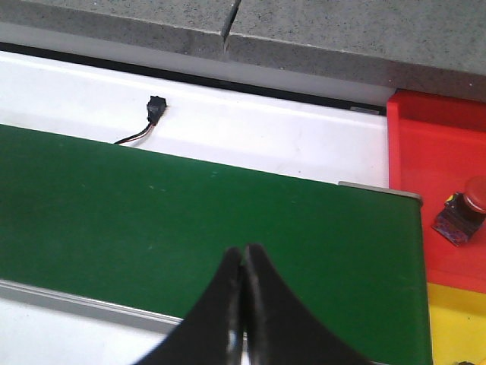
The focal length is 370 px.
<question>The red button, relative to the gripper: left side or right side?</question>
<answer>right</answer>
